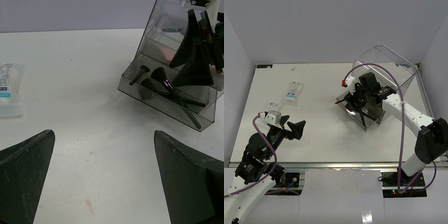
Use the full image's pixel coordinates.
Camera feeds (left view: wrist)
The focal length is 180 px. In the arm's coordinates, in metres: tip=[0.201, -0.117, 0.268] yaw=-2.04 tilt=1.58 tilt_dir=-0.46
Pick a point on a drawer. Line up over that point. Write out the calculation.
Drawer: pixel (151, 101)
Spot straight below the gripper: (76, 208)
Gap right in the image ≈ 0.149 m
Gap up in the image ≈ 0.238 m
Image right, in the arm's axes = (cos(yaw), sin(yaw)) = (cos(-2.04), sin(-2.04)) = (-0.452, -0.892)
Image up, in the arm's axes = (-sin(yaw), cos(yaw)) = (0.892, -0.452)
Move = gap right × image right + gap up × image up = 0.149 × (-0.452, -0.892) + 0.238 × (0.892, -0.452) = (0.145, -0.240) m
Target = tip + move = (0.201, -0.117) + (0.145, -0.240) = (0.346, -0.357) m
Length of the move = √(0.145² + (-0.240)²) = 0.280 m
Already lined up (within 0.02 m)? 0.280 ≥ 0.02, so no
